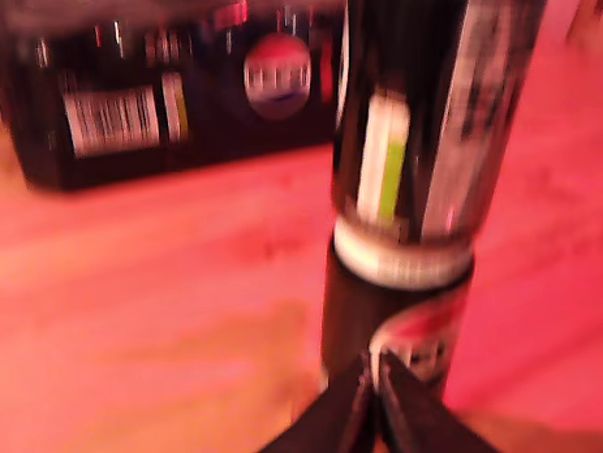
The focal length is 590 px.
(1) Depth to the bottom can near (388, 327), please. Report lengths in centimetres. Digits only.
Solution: 23.6
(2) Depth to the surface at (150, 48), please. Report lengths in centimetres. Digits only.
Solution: 43.8
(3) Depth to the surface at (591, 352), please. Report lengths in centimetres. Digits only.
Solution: 34.2
